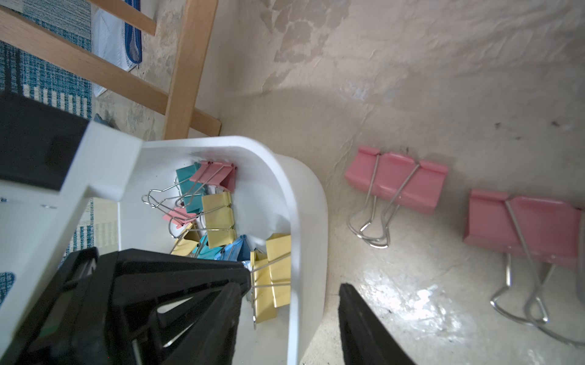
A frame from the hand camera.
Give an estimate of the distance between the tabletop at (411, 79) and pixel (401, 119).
0.023 meters.
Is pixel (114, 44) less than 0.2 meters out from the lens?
Nope.
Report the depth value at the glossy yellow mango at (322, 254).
Not in the image.
